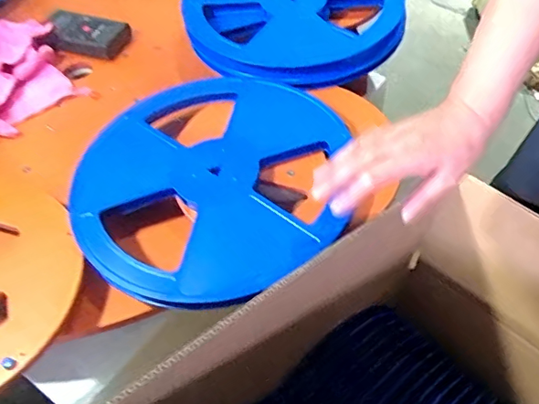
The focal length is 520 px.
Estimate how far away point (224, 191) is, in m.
0.595
